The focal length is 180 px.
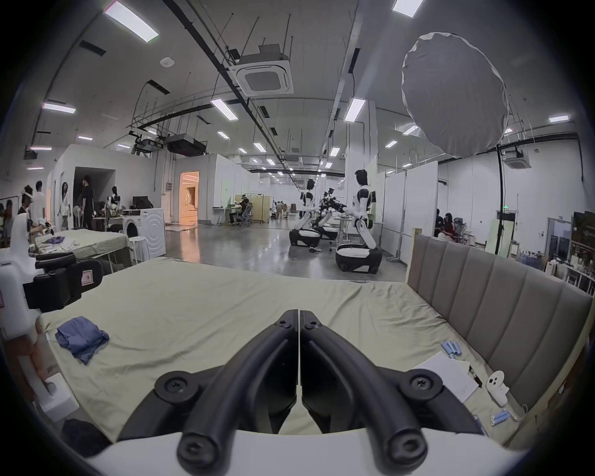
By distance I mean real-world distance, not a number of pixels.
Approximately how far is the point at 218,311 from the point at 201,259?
2516 mm

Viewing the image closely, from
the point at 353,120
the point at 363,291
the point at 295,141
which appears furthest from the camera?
the point at 295,141

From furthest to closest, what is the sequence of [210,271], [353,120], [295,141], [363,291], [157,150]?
1. [295,141]
2. [157,150]
3. [353,120]
4. [210,271]
5. [363,291]

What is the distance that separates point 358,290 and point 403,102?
7.30m

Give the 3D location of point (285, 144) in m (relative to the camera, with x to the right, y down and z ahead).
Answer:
(-0.613, -4.996, 8.529)

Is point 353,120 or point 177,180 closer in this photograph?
point 353,120

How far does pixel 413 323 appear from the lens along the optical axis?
1.949 feet

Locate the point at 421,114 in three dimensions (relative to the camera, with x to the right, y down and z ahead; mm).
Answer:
(875, -870, 833)

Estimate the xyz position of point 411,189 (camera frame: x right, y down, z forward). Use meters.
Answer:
(2.082, -0.900, 2.727)

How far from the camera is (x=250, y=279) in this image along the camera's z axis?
1028mm

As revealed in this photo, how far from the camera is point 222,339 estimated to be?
0.50 metres

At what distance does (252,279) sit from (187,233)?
205.02 inches

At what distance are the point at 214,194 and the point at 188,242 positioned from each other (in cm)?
369.3

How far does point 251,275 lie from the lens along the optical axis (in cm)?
109.5

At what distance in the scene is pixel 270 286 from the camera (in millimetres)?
969

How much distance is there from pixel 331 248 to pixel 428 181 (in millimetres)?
2518

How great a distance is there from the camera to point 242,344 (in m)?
0.49

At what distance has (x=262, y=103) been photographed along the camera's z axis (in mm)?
5839

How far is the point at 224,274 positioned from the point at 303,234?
305.5 cm

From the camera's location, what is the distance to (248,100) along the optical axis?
12.313 ft

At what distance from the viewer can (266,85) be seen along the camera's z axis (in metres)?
2.53

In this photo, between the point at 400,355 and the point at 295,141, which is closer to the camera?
the point at 400,355
